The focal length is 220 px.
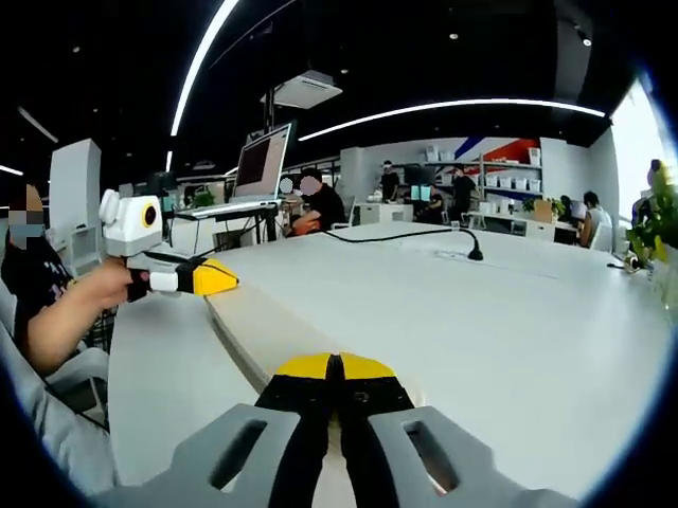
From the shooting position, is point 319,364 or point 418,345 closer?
point 319,364

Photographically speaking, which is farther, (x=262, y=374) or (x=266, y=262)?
(x=266, y=262)

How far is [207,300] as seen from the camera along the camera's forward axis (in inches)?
8.00

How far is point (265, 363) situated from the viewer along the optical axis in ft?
0.402

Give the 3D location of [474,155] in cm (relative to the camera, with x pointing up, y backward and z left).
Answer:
(225.2, -403.4, -315.3)

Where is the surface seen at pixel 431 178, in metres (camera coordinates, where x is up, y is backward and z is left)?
(1.502, -3.997, -1.908)

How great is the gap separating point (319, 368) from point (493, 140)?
18.644 ft

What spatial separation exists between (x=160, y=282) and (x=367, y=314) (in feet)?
0.742

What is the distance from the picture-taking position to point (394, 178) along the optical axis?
181.19 inches

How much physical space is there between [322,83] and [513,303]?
3394 millimetres

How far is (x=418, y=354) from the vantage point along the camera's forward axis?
0.164 meters

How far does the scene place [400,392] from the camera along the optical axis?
0.068 m

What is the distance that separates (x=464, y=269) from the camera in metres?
0.367

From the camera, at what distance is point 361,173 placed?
575.3 cm

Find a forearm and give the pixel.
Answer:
(64, 312)

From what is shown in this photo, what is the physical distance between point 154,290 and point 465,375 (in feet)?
0.970

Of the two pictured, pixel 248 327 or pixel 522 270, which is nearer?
pixel 248 327

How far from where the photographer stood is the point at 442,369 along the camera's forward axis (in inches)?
5.54
